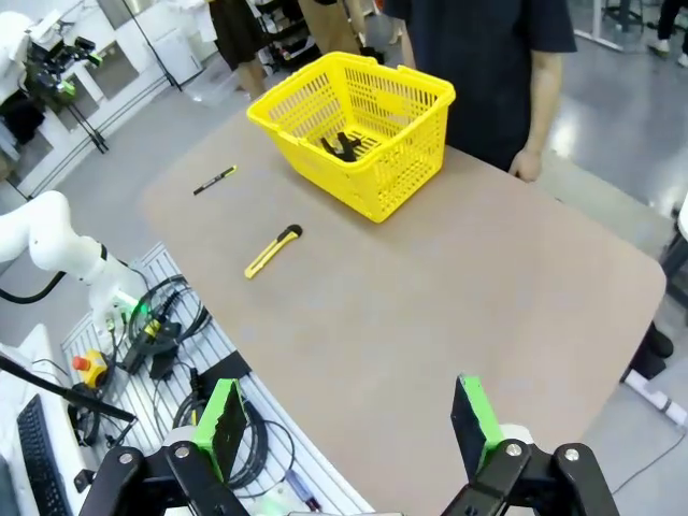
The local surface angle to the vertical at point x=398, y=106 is 7°.
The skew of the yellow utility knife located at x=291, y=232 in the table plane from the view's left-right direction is 44°.
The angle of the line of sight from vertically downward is 38°.
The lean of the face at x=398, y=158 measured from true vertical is 10°.
